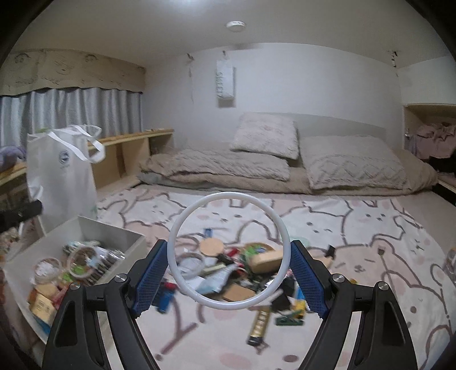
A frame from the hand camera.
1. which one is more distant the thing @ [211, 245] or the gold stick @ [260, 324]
The thing @ [211, 245].
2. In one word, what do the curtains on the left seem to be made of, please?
Fabric
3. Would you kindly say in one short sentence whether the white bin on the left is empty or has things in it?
The white bin has various items in it.
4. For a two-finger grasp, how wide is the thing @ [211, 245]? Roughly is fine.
Approximately 7cm.
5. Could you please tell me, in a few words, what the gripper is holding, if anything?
A white ring
